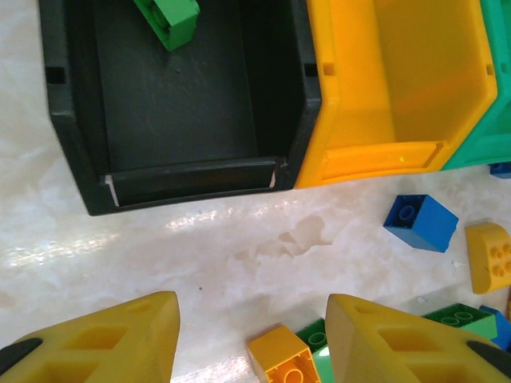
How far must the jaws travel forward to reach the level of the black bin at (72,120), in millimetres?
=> roughly 55 millimetres
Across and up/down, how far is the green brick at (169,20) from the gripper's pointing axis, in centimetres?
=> left by 4.8 centimetres, then up by 8.3 centimetres
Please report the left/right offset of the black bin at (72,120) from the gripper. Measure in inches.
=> left by 2.9 inches
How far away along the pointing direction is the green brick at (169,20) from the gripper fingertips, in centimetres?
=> roughly 13.6 centimetres
